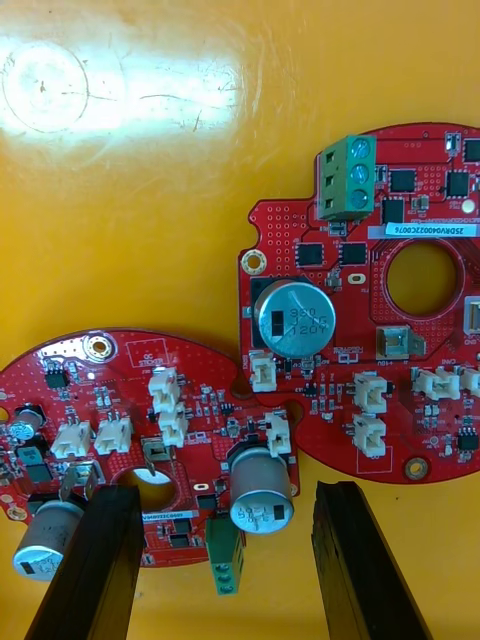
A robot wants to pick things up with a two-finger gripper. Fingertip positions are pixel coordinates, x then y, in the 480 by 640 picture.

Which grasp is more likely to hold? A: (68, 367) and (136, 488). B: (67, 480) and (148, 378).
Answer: A

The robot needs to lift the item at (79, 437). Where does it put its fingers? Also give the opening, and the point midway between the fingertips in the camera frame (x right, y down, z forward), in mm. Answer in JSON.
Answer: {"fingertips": [[83, 391], [106, 472]], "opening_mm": 28, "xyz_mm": [-36, 33, 105]}

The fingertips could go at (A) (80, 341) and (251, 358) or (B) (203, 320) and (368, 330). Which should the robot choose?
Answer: B

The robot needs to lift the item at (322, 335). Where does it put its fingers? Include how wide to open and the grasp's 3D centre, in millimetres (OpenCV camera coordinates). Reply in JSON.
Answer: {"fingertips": [[208, 314], [365, 308]], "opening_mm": 37, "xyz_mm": [14, 0, 94]}

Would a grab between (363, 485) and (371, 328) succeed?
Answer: Yes

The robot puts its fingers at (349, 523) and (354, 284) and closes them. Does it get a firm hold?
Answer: No

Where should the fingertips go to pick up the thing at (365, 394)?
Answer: [[351, 516], [385, 293]]

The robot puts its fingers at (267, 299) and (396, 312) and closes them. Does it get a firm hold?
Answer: No

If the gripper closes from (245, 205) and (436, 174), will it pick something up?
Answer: Yes

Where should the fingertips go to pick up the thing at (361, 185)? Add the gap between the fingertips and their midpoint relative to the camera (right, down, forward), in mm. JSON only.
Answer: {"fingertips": [[273, 183], [406, 184]], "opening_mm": 31, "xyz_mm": [25, -29, 91]}

